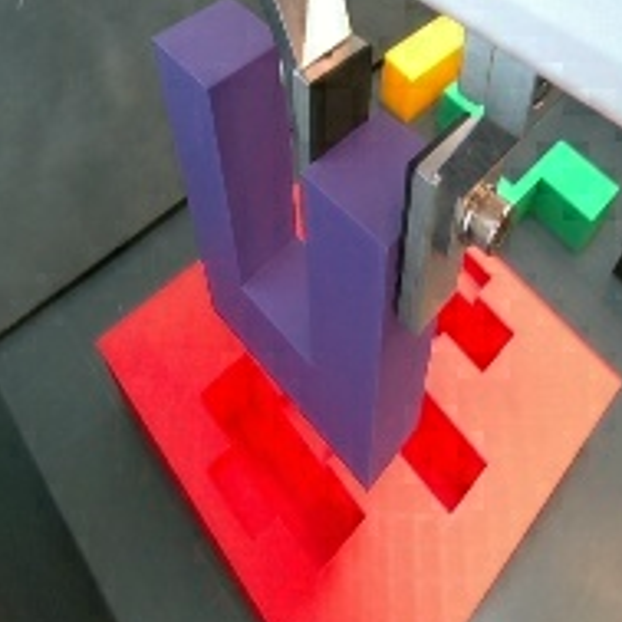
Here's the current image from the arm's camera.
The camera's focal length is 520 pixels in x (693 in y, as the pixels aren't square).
Q1. Would you say the surface at column 215, row 406 or the surface at column 478, row 136 is farther from the camera?
A1. The surface at column 215, row 406

Q2. Can you tell me whether the surface at column 133, row 584 or the surface at column 607, row 225 is closer to the camera?
A2. The surface at column 133, row 584

Q3. From this vantage point, how far off is the surface at column 110, row 445?
A3. 0.344 metres

Q4. What distance is there between the surface at column 64, row 87 and the surface at column 133, row 584?
A4. 0.267 metres

Q5. From the camera, how far is the surface at column 281, row 334?
A5. 0.208 metres

